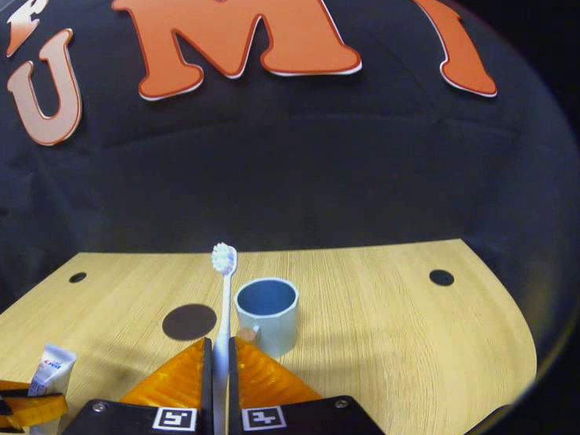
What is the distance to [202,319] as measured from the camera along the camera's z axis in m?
0.347

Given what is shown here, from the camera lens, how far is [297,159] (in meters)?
0.411

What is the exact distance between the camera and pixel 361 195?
453 millimetres

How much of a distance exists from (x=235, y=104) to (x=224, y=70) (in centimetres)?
6.6

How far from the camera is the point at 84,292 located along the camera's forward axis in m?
0.391

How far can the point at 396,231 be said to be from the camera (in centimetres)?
50.5

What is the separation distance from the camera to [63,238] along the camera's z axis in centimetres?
51.6

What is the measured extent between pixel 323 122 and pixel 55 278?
764mm

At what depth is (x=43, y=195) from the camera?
430 mm

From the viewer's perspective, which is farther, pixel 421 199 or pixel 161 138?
pixel 421 199

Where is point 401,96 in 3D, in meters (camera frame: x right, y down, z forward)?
(0.202, -0.219, 0.338)

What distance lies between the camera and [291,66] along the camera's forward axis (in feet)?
1.015

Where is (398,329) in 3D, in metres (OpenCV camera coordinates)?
(0.171, 0.174, 0.309)

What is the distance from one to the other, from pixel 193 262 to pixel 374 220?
1.313 feet

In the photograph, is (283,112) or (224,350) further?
(283,112)

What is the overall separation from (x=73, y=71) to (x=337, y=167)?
1.789 feet

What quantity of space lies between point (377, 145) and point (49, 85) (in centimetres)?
65.8

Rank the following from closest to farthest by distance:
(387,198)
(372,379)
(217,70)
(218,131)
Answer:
(372,379) → (217,70) → (218,131) → (387,198)

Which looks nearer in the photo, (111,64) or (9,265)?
(111,64)

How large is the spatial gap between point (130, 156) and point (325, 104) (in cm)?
36.7

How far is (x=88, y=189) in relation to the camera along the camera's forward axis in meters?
0.433

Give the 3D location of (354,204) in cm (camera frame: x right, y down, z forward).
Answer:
(12.3, -2.8, 46.5)

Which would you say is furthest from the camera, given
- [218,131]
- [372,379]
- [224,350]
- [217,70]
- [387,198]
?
[387,198]
